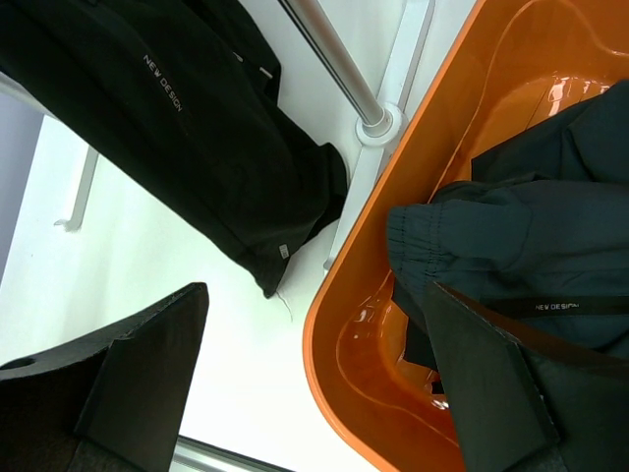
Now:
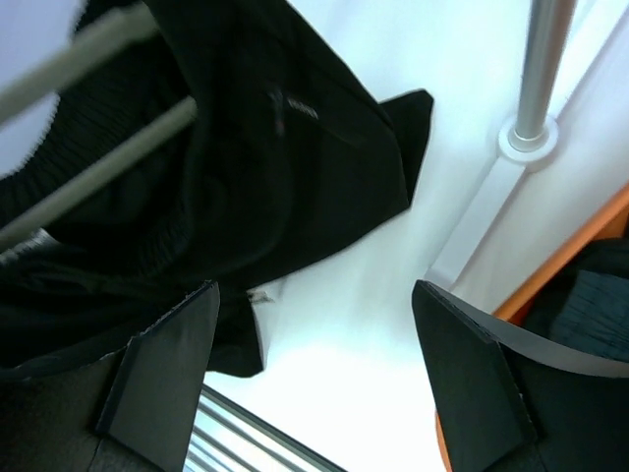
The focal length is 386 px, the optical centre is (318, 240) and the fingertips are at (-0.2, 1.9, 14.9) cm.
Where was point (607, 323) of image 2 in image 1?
[420, 243]
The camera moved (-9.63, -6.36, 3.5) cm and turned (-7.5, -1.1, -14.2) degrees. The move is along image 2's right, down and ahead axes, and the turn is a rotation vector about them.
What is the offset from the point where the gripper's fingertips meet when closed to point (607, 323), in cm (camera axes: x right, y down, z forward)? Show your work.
In image 1: (420, 243)
Lens distortion: small
Corrected for the turn = (420, 243) rotated by (7.5, 1.1, 14.2) degrees = (431, 219)
Parallax in x = 431 - 607 = -176 px
Pixels from centre = 431 - 318 = 113 px
Depth = (focal length * move right - pixels from centre * move ahead) / parallax = (386 * (-9.63) - 113 * 3.5) / (-176) = (-3717.18 - 395.5) / (-176) = -4112.68 / (-176) = 23.4 cm
Right of the camera ≈ 17.8 cm
Down from the camera ≈ 5.1 cm
Offset = (right, down, depth) - fingertips = (17.8, 5.1, 23.4) - (-0.2, 1.9, 14.9) = (18.0, 3.2, 8.5) cm
If I closed now, would that point be between the fingertips? no
